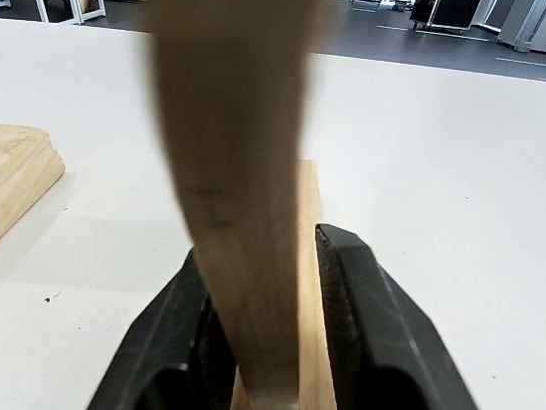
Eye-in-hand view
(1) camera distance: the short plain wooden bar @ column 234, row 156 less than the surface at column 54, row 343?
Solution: yes
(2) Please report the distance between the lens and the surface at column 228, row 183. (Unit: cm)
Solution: 4.2 centimetres
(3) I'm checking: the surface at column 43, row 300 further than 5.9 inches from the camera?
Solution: no
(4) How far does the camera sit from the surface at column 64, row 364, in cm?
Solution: 9.3 centimetres
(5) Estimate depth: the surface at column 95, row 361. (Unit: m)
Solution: 0.094 metres
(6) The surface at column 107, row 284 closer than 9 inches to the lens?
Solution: yes
